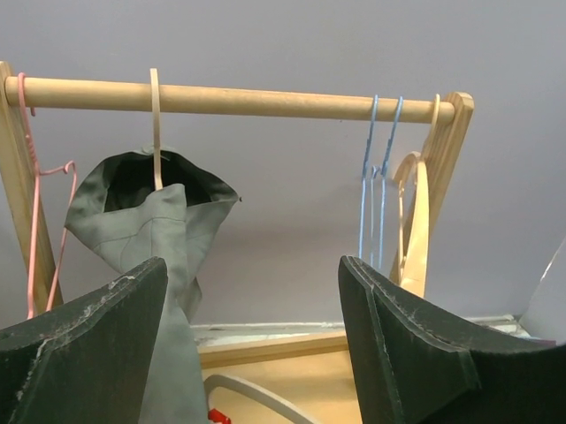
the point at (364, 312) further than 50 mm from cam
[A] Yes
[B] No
A
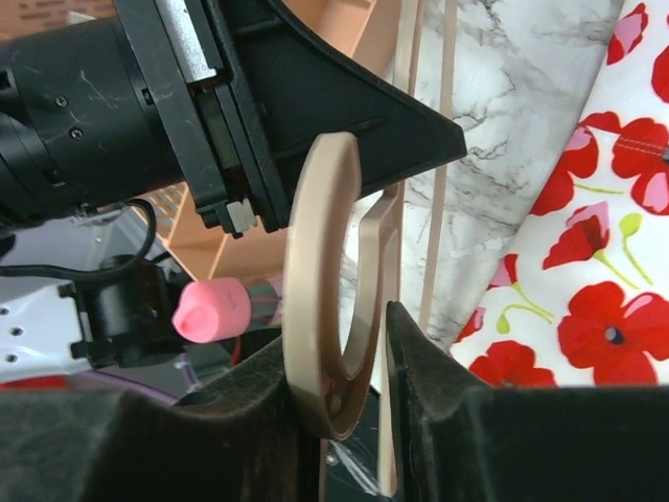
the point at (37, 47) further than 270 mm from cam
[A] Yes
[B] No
B
